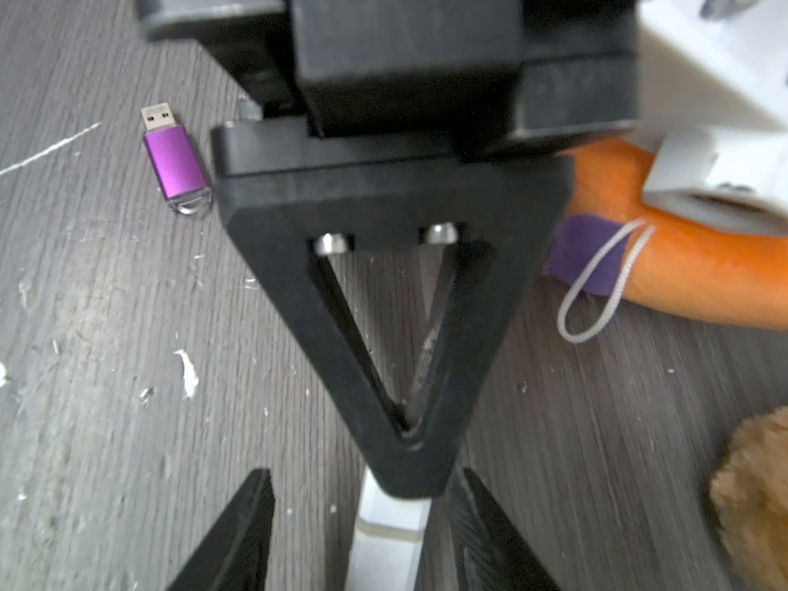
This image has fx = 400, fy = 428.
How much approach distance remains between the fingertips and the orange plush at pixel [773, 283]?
roughly 3.6 centimetres
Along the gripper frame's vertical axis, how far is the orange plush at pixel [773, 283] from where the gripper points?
3.2 centimetres up
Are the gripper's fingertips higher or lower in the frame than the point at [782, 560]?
higher
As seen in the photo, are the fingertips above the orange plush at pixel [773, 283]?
no
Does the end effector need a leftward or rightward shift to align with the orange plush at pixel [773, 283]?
right
